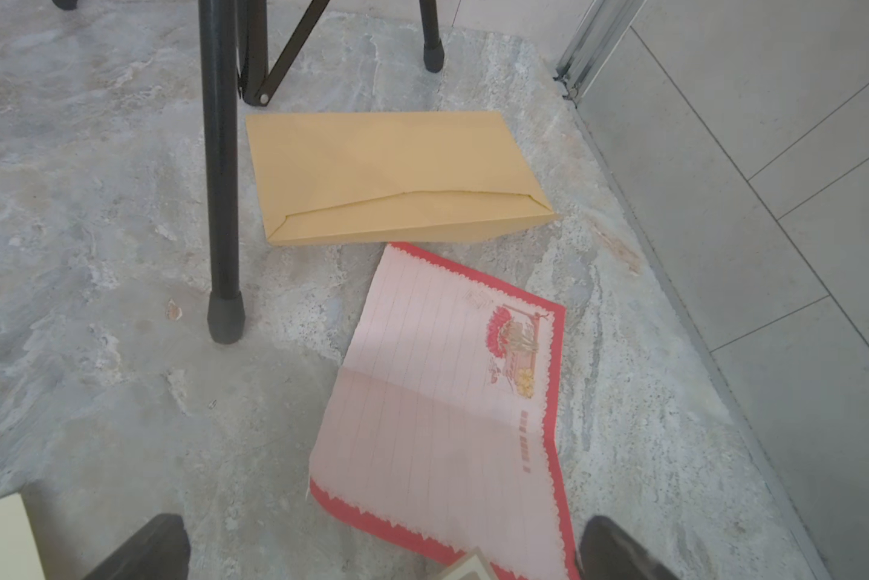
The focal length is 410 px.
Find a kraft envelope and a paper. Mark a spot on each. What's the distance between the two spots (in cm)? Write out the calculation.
Kraft envelope: pixel (360, 176), depth ~ 29.7 cm
Paper: pixel (433, 458), depth ~ 21.3 cm
Gap across the image ~ 16.6 cm
Depth gap = 29.7 - 21.3 = 8.4 cm
Total distance = sqrt(gap across the image**2 + depth gap**2) = sqrt(16.6**2 + 8.4**2) = 18.6 cm
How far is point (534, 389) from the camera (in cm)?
24.5
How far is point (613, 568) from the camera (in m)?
0.08
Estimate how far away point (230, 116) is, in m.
0.17
